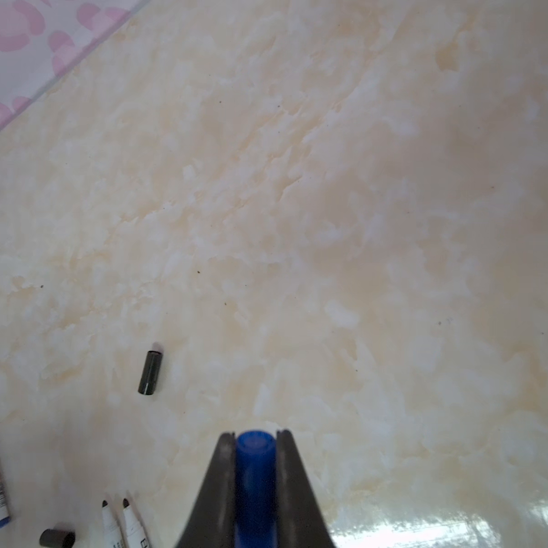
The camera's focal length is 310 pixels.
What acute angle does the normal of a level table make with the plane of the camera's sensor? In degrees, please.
69°
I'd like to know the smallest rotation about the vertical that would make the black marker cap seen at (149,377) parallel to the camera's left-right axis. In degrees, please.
78°
